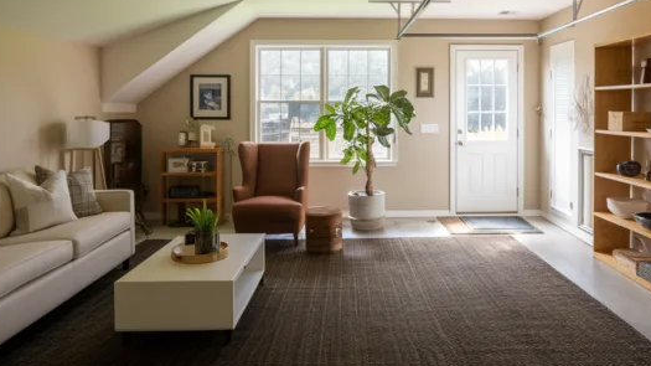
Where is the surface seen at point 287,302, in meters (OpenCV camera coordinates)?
(-0.26, 0.83, 3.69)

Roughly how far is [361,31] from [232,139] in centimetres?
214

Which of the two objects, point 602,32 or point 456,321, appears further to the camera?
point 602,32

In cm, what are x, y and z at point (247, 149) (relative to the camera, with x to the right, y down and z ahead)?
(-87, -38, 581)

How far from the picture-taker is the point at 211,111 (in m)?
6.57

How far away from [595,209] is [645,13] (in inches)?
68.8

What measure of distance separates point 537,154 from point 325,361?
4.79 meters

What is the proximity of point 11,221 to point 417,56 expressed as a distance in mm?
4691

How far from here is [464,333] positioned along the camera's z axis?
310 cm

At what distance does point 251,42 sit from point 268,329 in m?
4.25

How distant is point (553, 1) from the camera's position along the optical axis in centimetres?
532

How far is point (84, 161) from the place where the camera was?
18.7ft

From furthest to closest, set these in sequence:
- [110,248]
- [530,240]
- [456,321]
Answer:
[530,240] → [110,248] → [456,321]

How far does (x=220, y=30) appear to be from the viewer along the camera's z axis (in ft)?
19.4

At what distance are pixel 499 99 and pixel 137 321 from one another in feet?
17.0

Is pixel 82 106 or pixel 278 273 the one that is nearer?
pixel 278 273

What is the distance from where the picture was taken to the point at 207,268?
3185mm

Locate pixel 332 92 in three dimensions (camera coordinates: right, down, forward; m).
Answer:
(0.10, -1.17, 6.59)

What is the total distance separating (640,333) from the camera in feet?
9.96

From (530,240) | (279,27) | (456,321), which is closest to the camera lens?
(456,321)

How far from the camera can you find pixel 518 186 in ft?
21.6

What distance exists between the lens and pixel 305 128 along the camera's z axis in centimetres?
664

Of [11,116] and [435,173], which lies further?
[435,173]
